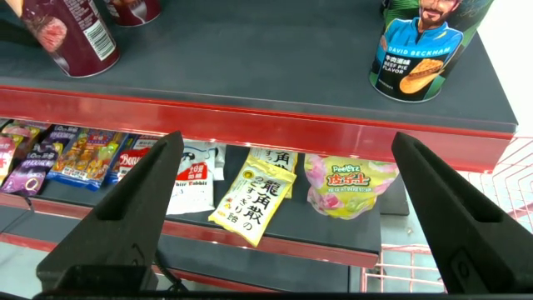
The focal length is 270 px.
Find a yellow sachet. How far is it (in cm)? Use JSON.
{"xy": [248, 204], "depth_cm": 64.7}
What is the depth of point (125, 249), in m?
0.074
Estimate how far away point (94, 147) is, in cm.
74.1
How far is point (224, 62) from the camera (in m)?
0.300
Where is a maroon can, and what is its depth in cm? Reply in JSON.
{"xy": [134, 12], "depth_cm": 34.6}
